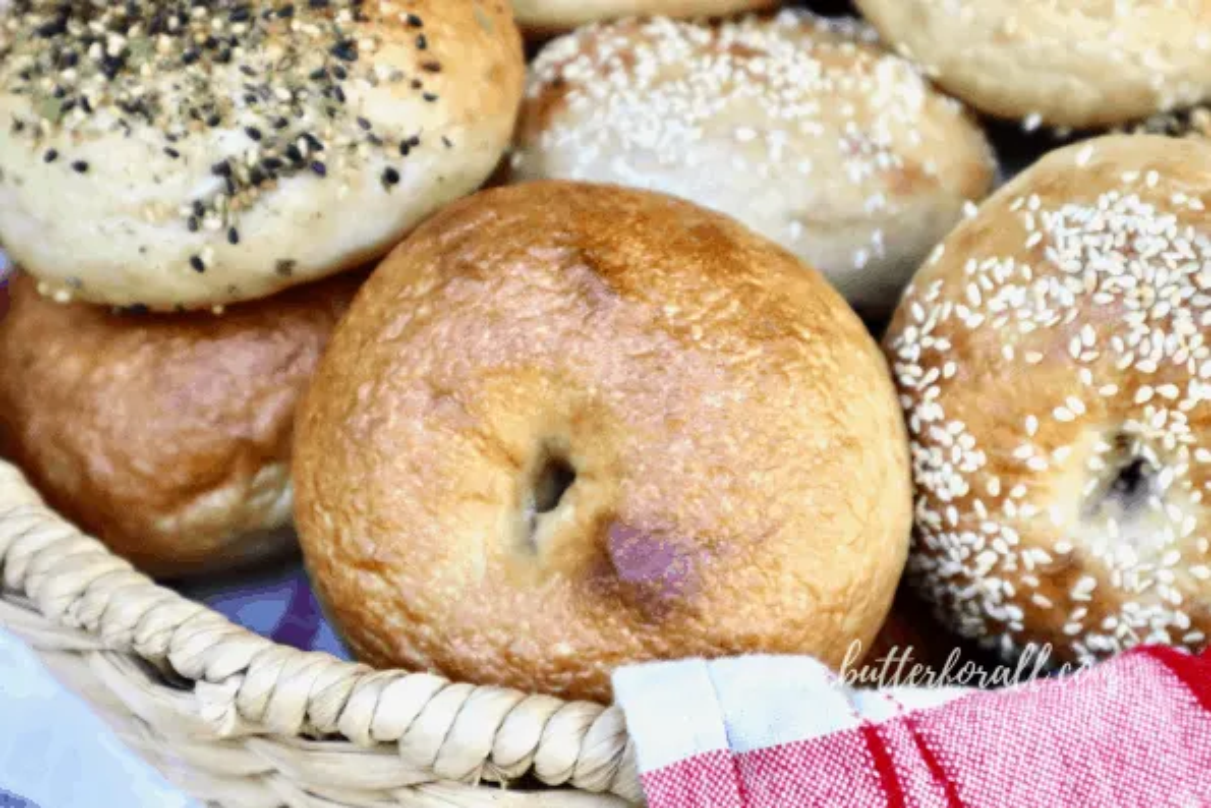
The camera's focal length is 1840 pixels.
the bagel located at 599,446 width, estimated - 103 mm
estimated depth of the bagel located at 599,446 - 313 mm
